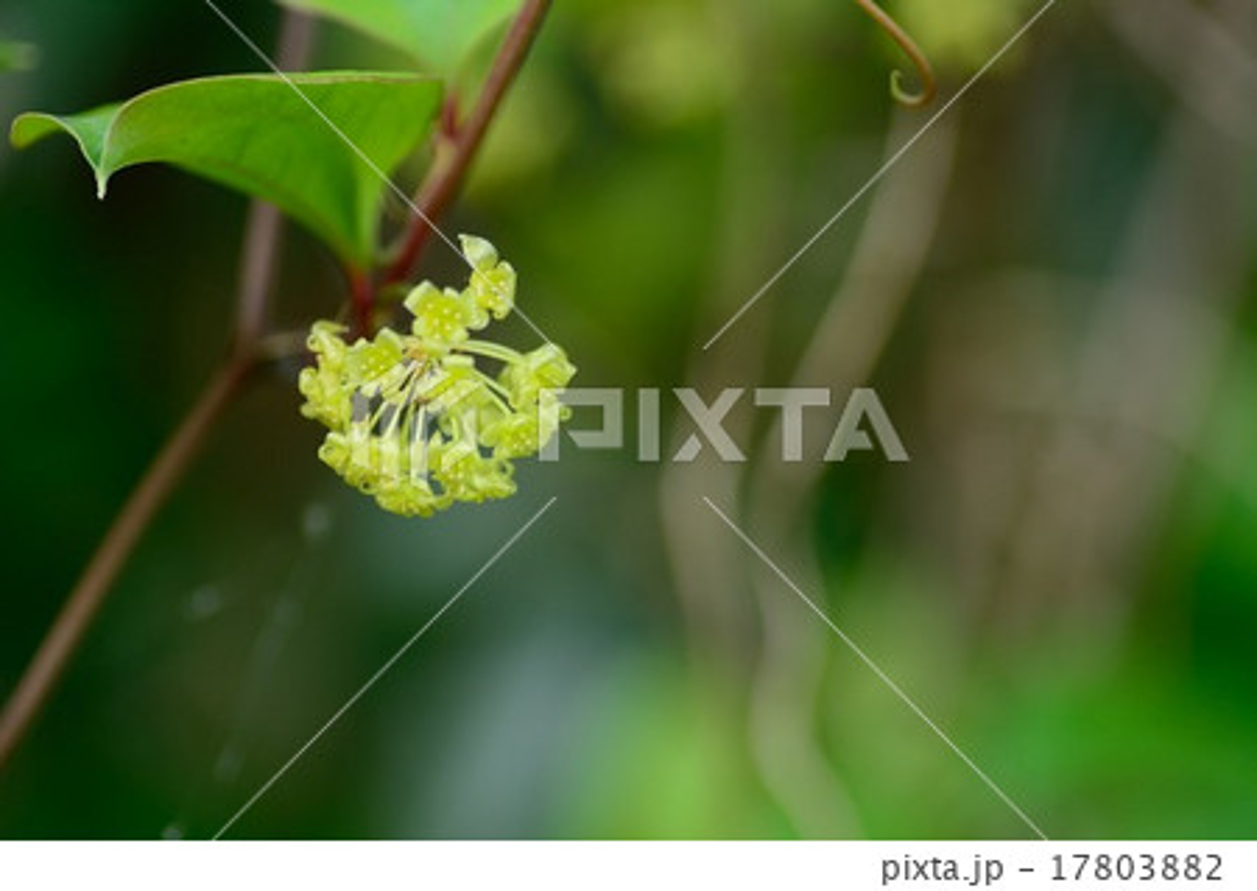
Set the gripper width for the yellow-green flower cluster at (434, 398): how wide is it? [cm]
3.3 centimetres.

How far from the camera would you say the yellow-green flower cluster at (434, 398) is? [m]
0.326 metres.

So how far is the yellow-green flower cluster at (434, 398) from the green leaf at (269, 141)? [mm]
40 millimetres.

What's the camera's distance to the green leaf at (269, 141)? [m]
0.329 metres.

